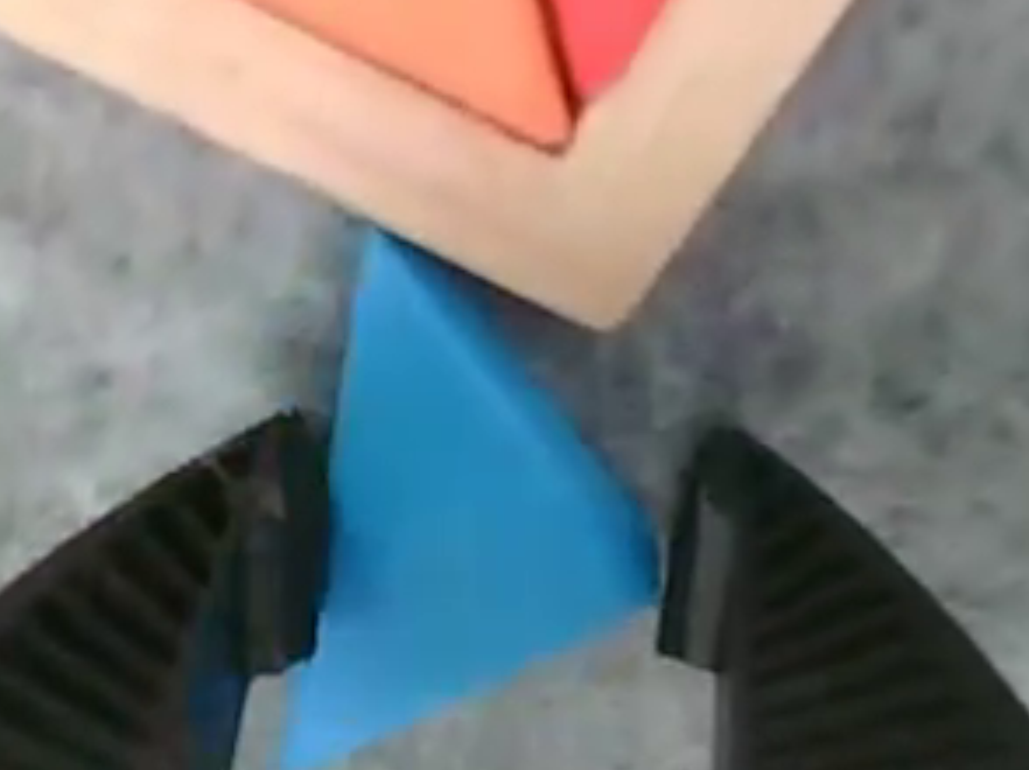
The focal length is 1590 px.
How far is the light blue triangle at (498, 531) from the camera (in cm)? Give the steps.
True size ≈ 2.2 cm
Opposite edges: (333, 505), (654, 556)
Apparent size = sqrt((654 - 333)^2 + (556 - 505)^2) = 325 px
Depth = focal length * true size / apparent size = 1590 * 2.2 / 325 = 10.8 cm
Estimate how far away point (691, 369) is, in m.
0.12
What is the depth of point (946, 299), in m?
0.12
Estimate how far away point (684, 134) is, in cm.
10.0
